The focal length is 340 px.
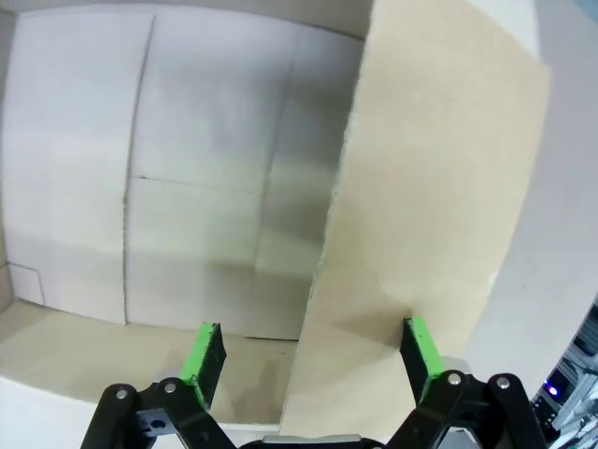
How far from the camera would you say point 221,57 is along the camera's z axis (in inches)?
7.77

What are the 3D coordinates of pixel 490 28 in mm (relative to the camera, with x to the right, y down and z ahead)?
(80, -86, 107)

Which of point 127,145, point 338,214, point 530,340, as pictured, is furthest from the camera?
point 530,340

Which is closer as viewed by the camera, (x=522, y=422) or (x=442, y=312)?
(x=522, y=422)

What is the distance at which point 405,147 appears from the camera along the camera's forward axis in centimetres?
11.6

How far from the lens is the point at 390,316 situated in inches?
5.65

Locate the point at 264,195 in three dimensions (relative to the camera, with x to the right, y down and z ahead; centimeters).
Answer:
(-2.5, -2.6, 23.5)

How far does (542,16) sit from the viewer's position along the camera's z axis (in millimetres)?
215

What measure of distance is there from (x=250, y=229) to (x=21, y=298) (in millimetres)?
233

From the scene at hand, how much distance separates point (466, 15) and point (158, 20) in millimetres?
187

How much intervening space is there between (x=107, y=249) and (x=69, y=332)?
8.1 centimetres

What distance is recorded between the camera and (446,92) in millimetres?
111

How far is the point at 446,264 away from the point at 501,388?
6.9 cm

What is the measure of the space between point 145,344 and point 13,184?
0.17 m

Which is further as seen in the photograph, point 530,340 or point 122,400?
point 530,340

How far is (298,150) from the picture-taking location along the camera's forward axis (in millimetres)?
228

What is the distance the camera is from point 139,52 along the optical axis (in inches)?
7.33

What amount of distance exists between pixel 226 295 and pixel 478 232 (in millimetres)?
189

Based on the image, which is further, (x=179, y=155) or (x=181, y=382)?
(x=179, y=155)

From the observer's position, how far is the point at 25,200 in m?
0.20

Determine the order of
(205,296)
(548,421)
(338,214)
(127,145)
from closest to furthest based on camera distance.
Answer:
(338,214)
(127,145)
(205,296)
(548,421)

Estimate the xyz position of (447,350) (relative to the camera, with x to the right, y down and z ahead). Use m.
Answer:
(0.080, 0.064, 0.164)

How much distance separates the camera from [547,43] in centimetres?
22.6
